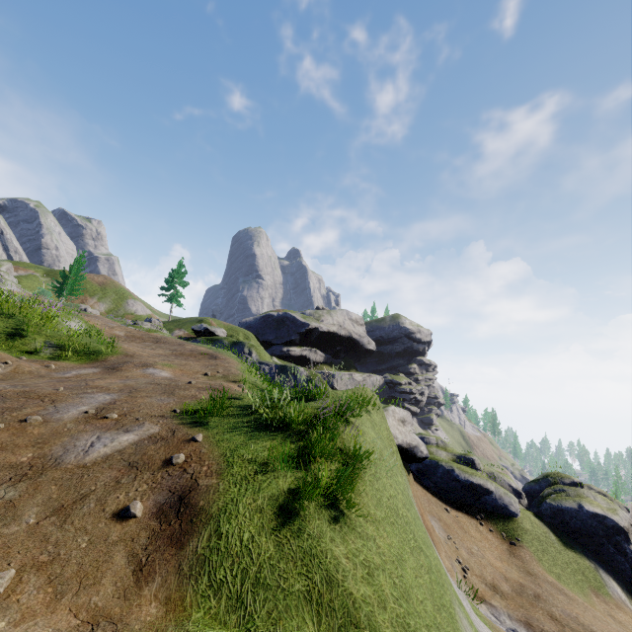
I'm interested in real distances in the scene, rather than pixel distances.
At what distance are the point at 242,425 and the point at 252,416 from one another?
65cm

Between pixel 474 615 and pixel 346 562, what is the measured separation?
8.53 metres

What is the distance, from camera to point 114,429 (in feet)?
22.0

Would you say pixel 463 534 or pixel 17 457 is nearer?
pixel 17 457

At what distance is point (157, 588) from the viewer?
12.6 feet

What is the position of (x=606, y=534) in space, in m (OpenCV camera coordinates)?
(18.08, 13.59, 19.64)

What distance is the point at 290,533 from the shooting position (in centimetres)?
491

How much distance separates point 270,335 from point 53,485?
51.5 metres

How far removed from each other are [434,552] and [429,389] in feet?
231

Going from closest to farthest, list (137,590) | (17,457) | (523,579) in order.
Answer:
(137,590) < (17,457) < (523,579)

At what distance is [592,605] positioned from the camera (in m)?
15.9

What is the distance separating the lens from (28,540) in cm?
396

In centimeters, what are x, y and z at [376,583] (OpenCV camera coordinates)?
(97, 427, 505)

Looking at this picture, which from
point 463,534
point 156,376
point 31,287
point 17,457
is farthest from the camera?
point 31,287

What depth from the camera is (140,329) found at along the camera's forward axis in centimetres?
2908

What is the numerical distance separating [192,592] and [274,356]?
4589cm

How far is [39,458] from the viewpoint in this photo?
537cm

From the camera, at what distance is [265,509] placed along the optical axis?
5.04m

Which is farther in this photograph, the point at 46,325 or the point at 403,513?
the point at 46,325

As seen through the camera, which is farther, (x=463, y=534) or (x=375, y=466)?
(x=463, y=534)

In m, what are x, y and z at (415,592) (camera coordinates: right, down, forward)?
(1.80, 5.00, 5.73)

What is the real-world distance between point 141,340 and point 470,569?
25402 millimetres

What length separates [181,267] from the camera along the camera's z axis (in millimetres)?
49531
